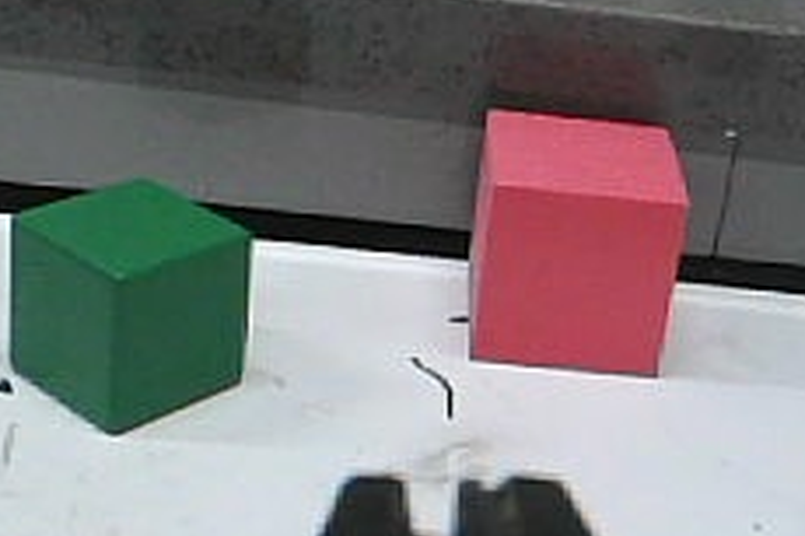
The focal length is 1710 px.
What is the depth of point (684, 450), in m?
0.494
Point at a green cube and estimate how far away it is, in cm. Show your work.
Location: (131, 278)
Edge pixels: (131, 183), (131, 425)
Apparent span = 425 − 183 = 242 px
Physical span ≈ 6.9 cm
Distance = focal length × physical span ÷ apparent span = 1710 × 6.9 ÷ 242 = 48.8 cm
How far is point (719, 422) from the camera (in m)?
0.510
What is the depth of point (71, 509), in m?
0.431
